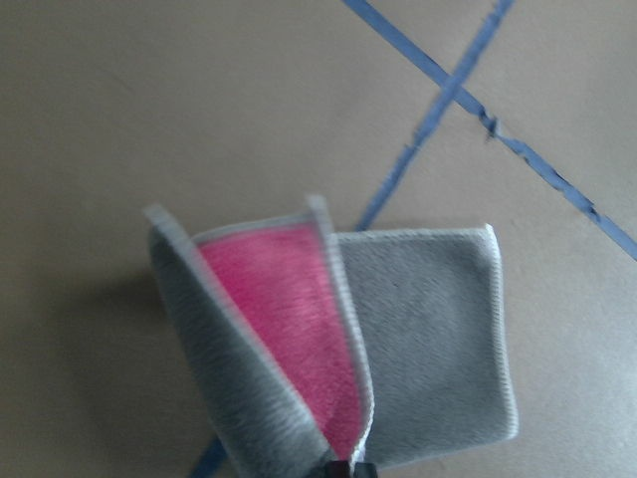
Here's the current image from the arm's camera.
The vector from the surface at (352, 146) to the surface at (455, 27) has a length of 0.102 m.
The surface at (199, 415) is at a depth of 0.222 m.
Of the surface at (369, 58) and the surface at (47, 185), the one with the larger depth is the surface at (369, 58).
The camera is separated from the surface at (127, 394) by 0.212 m.
